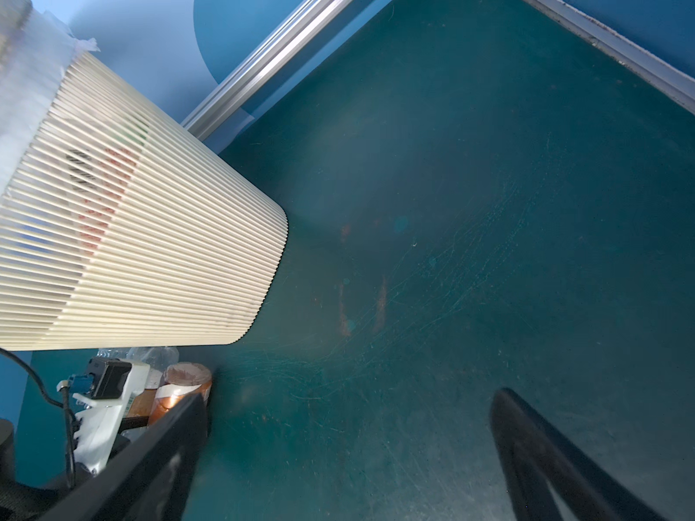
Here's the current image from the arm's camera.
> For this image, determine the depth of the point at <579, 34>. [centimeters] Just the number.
28.0
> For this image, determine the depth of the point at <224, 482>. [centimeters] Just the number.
34.0
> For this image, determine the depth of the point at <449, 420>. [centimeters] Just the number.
25.5
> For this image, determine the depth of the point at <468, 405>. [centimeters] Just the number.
25.1
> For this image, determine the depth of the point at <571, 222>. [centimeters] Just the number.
24.7
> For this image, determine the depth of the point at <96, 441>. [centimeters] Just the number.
28.0
